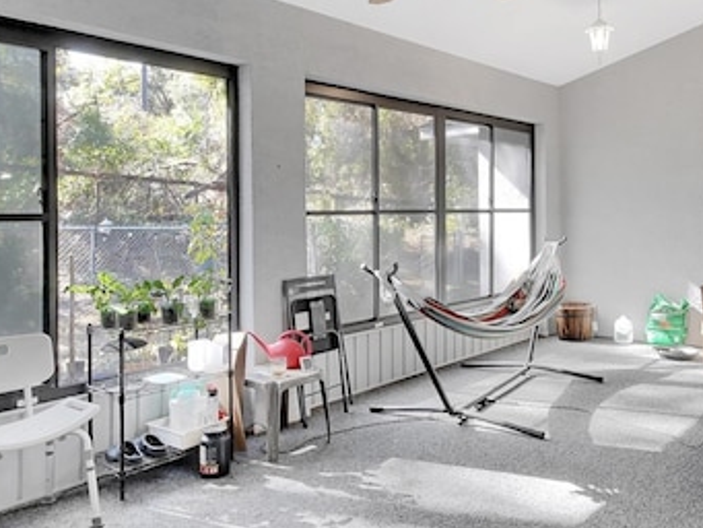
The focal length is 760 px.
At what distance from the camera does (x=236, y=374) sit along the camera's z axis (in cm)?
413

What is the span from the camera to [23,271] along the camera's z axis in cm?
359

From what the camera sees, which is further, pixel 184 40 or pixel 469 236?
pixel 469 236

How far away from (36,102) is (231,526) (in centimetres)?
208

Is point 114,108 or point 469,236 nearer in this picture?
point 114,108

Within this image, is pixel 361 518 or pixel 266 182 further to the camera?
pixel 266 182

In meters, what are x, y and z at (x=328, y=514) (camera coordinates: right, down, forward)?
(-0.09, 1.08, 3.22)

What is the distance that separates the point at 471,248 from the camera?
692 cm

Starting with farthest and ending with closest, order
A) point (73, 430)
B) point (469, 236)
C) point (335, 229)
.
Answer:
point (469, 236)
point (335, 229)
point (73, 430)

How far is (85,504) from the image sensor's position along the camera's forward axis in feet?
11.4

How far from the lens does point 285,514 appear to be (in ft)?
10.6

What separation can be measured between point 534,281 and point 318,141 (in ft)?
5.89

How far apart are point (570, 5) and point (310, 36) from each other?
2036 millimetres

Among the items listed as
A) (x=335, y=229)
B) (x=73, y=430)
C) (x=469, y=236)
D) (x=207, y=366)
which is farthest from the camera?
(x=469, y=236)

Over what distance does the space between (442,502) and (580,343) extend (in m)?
4.39

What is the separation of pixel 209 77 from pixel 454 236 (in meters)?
2.88

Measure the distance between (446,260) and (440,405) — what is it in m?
1.80

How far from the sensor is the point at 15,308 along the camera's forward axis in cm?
356

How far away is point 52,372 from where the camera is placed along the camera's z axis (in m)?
3.44

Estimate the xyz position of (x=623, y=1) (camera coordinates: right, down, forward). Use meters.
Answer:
(2.05, -1.97, 5.70)

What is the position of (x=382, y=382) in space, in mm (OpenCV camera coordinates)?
(238, 893, 5659)

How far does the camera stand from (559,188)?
776cm

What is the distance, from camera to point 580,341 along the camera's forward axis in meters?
7.36
